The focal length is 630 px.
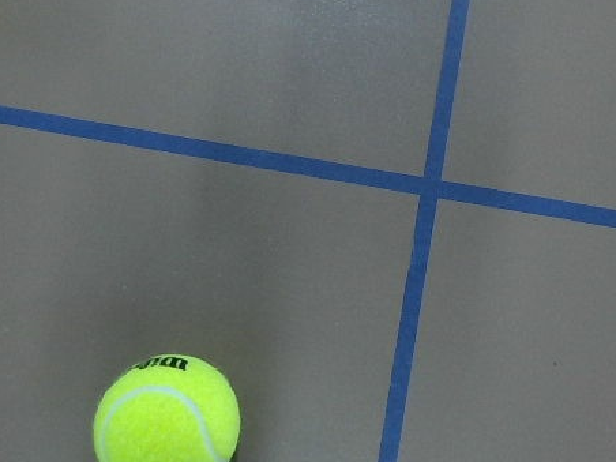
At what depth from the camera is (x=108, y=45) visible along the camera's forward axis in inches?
14.01

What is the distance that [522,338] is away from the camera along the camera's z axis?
35.0 centimetres

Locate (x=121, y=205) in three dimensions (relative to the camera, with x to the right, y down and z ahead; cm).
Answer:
(-10.4, -1.5, 35.2)

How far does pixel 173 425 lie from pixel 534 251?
0.21 metres

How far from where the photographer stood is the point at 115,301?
349 mm

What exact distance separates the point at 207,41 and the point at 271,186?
9.1cm

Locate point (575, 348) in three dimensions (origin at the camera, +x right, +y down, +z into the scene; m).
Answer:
(0.147, 0.064, 0.350)

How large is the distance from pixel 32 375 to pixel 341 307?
17.4 cm

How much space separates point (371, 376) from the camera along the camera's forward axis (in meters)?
0.35

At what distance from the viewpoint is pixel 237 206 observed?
352 mm

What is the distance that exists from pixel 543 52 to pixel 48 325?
0.32 metres

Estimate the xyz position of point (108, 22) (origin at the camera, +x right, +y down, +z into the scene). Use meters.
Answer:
(-0.115, -0.120, 0.357)

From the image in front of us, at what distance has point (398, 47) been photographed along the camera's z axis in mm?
358

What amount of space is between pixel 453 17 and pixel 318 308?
184 mm

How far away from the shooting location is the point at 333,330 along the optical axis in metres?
0.35

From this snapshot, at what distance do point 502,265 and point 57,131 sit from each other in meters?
0.26

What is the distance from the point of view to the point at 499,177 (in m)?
0.35

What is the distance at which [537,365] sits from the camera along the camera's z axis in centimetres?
34.9
